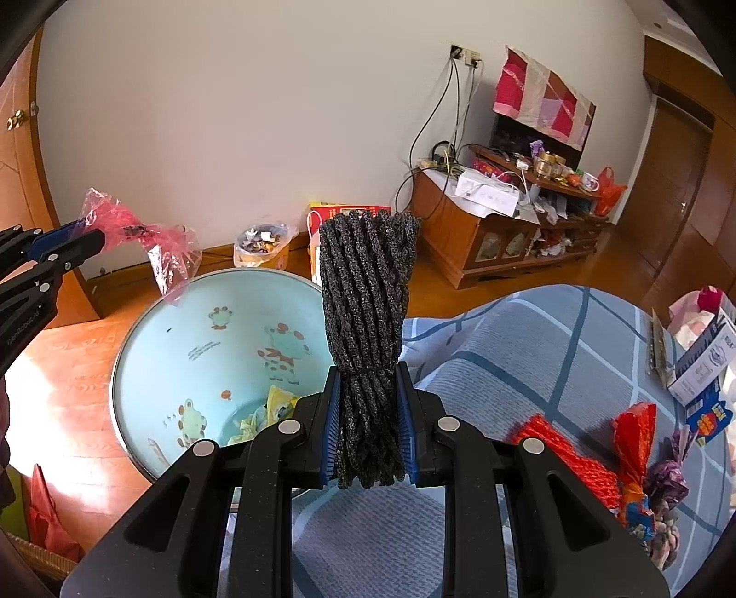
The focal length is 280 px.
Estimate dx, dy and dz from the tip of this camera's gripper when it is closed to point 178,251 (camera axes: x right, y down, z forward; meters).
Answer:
(-0.143, -0.075, 0.053)

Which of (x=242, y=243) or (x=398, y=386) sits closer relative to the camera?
(x=398, y=386)

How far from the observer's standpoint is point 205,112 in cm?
76.9

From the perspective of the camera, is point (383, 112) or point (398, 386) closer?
point (398, 386)

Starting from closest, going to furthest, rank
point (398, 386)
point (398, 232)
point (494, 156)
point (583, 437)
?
point (398, 386) < point (398, 232) < point (583, 437) < point (494, 156)

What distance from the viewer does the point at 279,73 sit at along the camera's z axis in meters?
0.779

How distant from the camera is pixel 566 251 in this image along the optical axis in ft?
4.817

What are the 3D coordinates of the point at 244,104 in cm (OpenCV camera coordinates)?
(-45.6, -75.0, 81.7)

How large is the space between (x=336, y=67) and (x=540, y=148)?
3.541 ft

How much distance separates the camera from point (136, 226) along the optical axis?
5.87 inches

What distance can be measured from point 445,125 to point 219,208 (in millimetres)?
1122

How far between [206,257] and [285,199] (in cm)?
45.2

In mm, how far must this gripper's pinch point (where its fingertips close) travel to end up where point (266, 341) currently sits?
233

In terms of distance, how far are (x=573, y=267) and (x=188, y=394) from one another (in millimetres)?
2161

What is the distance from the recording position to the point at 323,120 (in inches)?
38.69

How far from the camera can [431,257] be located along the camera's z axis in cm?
133.6

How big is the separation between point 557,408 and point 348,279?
0.195m

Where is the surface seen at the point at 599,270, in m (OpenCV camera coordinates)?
(1.862, -0.253, 1.670)

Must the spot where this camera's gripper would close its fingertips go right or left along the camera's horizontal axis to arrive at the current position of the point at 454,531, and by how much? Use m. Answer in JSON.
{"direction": "right", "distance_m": 0.017}

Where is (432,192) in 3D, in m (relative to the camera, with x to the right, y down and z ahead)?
(0.309, -0.496, 1.189)

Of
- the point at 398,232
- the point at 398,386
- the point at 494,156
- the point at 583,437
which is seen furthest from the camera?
the point at 494,156

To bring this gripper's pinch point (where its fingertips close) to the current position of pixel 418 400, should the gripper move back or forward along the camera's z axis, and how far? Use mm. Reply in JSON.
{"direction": "back", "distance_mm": 41}

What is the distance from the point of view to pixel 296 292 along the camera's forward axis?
0.896 feet

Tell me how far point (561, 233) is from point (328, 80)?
1466 millimetres

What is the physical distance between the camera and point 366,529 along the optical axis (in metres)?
0.122

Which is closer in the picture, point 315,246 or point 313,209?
point 315,246

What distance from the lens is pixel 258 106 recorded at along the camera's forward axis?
0.845m
